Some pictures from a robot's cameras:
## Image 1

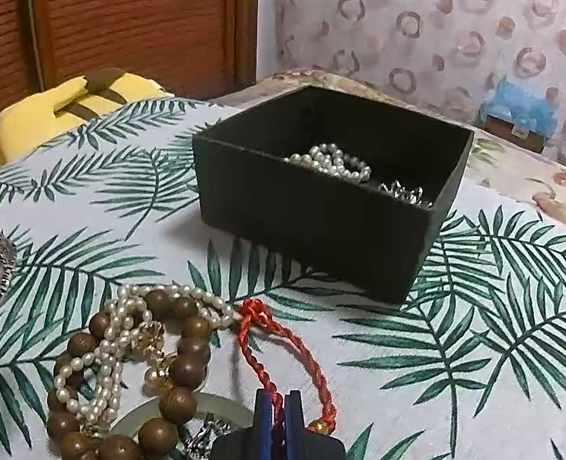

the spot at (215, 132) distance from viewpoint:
0.215 m
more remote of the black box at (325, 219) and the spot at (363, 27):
The spot at (363, 27)
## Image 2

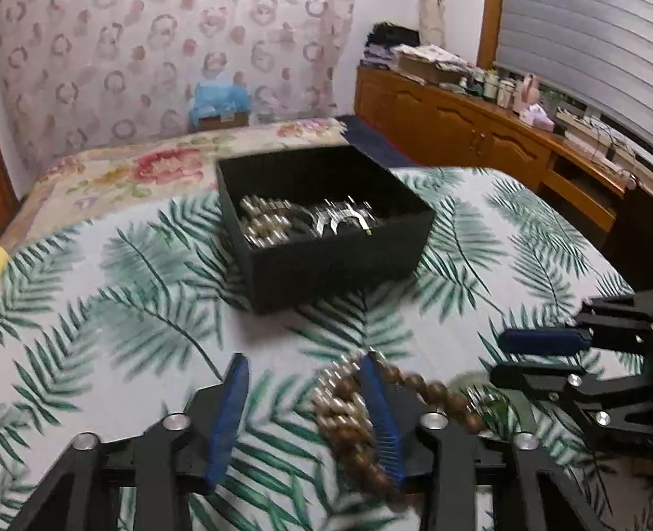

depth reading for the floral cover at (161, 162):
0.999 m
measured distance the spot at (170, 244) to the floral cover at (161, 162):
0.957 m
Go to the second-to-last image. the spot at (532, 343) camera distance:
0.168 m
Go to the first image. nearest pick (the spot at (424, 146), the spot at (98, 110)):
The spot at (424, 146)
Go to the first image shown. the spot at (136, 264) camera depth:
0.206 m
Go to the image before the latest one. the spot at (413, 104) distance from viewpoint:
1.972 m
